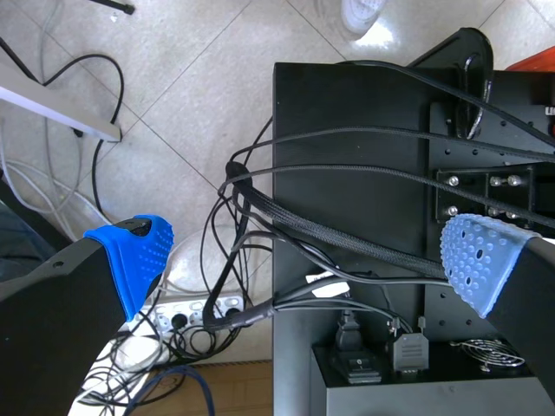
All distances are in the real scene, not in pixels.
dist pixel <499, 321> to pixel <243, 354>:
83.8 cm
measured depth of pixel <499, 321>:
8.6 cm
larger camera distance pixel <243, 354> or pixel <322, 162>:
pixel <243, 354>
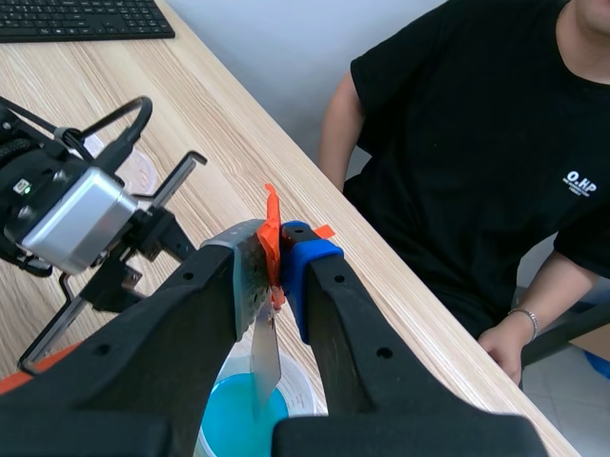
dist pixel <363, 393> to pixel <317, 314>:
3.5 cm
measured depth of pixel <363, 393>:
6.0 cm
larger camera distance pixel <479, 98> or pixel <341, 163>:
pixel <341, 163>
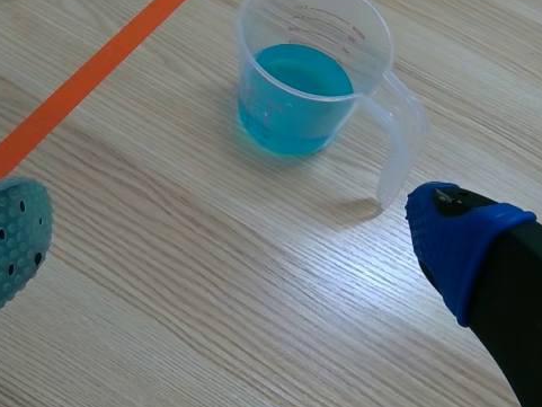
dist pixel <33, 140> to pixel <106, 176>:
5.6 cm
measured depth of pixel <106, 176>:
29.0 cm
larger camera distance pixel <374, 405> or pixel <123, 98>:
pixel <123, 98>
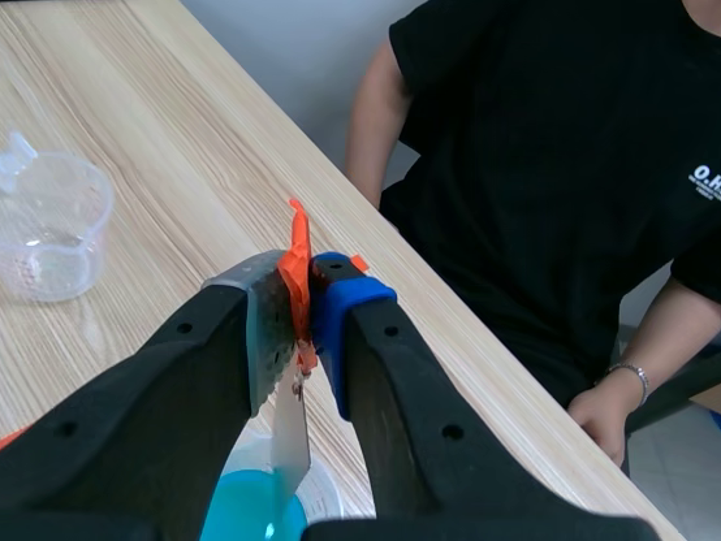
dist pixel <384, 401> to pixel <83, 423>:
4.2 cm
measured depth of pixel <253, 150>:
56.6 cm
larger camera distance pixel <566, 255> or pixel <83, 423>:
pixel <566, 255>
